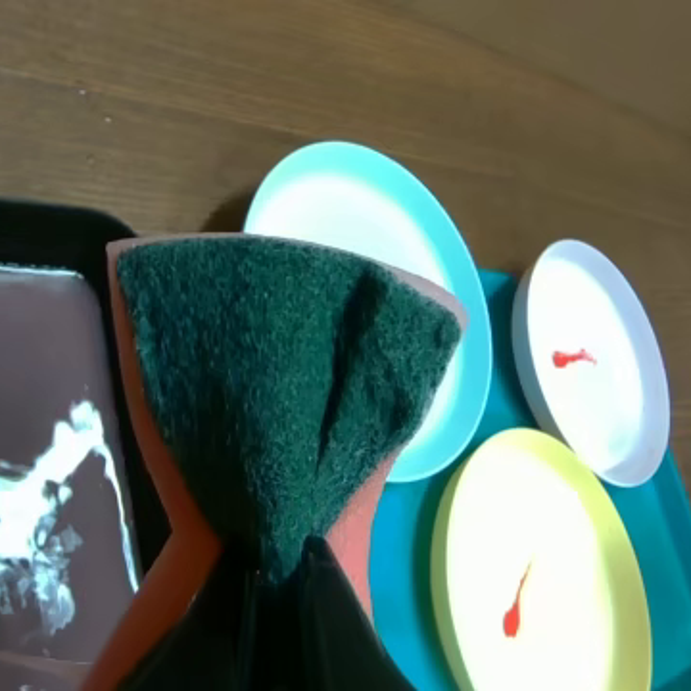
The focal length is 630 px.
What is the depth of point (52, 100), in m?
0.298
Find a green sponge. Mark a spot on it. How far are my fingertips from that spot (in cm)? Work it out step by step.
Where the fingertips would meet: pixel (266, 567), depth ≈ 9.5 cm
Green sponge: pixel (294, 348), depth ≈ 8.3 cm
Ahead = object depth - fingertip depth = 8.3 - 9.5 = -1.2 cm
Right of the fingertips ≈ 0.4 cm
Down from the fingertips ≈ -3.4 cm
Straight-line distance = √(ahead² + right² + down²) = √((-1.2)² + 0.4² + (-3.4)²) = 3.6 cm
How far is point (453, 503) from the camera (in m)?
0.333
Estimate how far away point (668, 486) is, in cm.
48.6
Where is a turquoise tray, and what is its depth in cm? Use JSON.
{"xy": [690, 622], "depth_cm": 45.4}
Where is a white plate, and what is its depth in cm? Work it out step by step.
Pixel: (588, 357)
Edges: (553, 245), (627, 485)
Apparent size = √((627 - 553)² + (485 - 245)²) = 251 px
Real size ≈ 18.0 cm
Depth = focal length · real size / apparent size = 630 · 18.0 / 251 = 45.2 cm
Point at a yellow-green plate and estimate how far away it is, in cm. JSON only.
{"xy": [532, 548], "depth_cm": 37.4}
